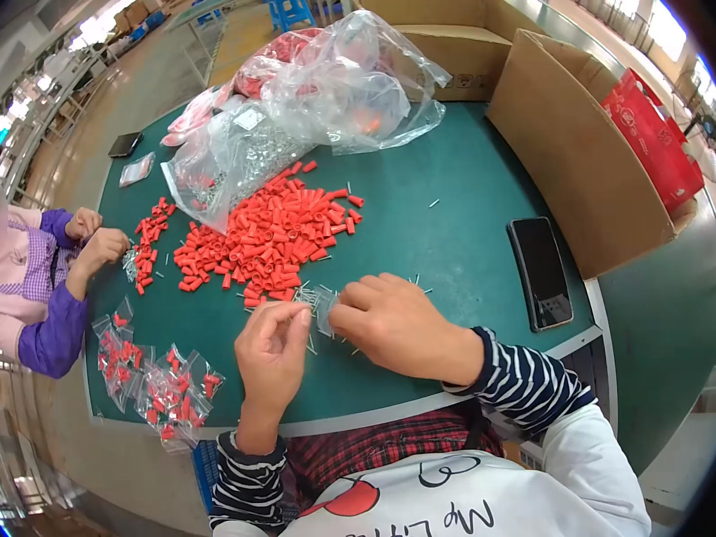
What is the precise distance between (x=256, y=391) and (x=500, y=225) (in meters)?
0.38

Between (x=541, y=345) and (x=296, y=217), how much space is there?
1.262 feet

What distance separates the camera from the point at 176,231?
1.361ft

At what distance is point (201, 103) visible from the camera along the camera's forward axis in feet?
1.58

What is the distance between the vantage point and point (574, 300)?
1.030ft

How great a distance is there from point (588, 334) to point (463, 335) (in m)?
0.28

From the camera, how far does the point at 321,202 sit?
0.38 m

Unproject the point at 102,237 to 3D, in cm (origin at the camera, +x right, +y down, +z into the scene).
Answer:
(-46.5, -6.1, 33.9)

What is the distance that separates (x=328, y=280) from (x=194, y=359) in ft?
0.76

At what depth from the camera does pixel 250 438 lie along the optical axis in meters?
0.23

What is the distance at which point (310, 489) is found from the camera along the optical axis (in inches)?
11.91

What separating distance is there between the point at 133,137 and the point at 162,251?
0.44 metres

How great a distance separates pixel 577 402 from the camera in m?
0.20

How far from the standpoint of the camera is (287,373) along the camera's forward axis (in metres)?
0.24

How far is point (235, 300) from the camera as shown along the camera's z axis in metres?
0.37

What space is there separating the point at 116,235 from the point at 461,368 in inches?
23.01

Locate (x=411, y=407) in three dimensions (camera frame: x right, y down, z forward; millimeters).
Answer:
(67, 166, 296)

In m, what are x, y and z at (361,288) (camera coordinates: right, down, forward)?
(0.003, 0.018, 0.250)
